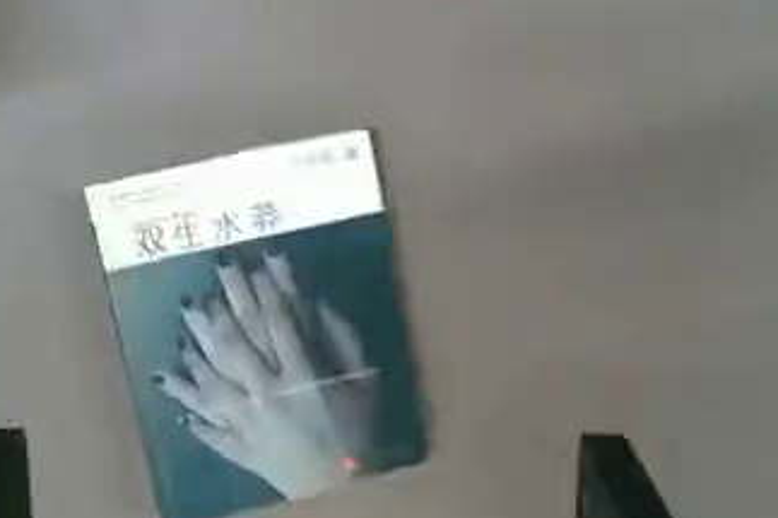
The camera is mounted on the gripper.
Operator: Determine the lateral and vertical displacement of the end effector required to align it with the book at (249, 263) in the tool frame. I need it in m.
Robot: Left: 0.061 m, down: 0.068 m
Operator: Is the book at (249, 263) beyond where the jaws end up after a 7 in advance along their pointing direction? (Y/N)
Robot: Y
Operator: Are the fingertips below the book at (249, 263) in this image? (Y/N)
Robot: Y
